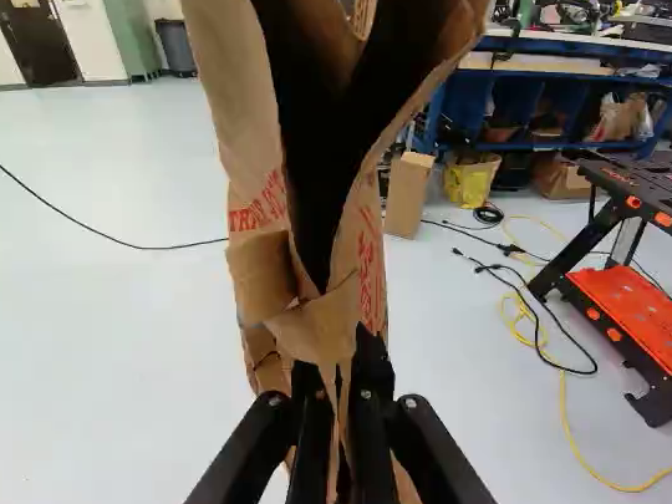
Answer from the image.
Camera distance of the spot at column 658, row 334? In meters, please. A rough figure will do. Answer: 1.03 m, roughly.
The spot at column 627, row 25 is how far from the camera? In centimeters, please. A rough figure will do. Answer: That's 161 cm.
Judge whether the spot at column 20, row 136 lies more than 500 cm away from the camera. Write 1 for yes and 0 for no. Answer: 0
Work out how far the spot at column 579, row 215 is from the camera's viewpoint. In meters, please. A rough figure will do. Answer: Estimated at 2.07 m.
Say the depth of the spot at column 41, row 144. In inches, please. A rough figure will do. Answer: Roughly 111 in.
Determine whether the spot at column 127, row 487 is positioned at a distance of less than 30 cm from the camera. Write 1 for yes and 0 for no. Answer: 0
